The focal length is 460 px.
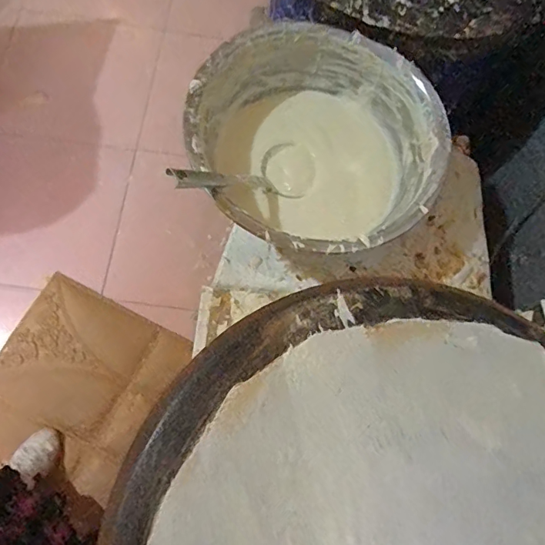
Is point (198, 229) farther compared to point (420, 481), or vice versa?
point (198, 229)

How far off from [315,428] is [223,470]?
9.1cm

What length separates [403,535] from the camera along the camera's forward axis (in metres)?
0.405

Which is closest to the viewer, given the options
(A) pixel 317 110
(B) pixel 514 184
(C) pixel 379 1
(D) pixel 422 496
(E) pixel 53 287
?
(D) pixel 422 496

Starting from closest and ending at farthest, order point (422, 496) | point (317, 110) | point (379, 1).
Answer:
1. point (422, 496)
2. point (379, 1)
3. point (317, 110)

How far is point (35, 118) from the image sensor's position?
1.570 m

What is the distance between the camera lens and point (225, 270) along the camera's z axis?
0.779 metres

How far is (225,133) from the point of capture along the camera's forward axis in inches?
33.34

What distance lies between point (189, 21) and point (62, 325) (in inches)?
41.85

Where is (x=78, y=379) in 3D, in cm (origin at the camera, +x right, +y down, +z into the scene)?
(-54.4, 30.1, 129.6)

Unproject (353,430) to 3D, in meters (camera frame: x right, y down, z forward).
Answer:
(0.076, 0.147, 0.431)

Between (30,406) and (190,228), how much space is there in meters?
0.666

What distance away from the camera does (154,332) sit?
4.438 feet

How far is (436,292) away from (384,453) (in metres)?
0.176

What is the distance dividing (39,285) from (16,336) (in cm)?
16.5

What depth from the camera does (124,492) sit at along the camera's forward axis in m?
0.413

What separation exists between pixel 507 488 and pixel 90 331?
1.168 meters

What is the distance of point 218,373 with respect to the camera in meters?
0.444

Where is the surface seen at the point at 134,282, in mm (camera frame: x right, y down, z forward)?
(-422, 32, 1413)

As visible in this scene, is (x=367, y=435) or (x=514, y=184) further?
(x=514, y=184)

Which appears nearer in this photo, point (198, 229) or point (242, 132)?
point (242, 132)

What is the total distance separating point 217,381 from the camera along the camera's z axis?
0.441m

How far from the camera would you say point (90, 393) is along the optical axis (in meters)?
1.292
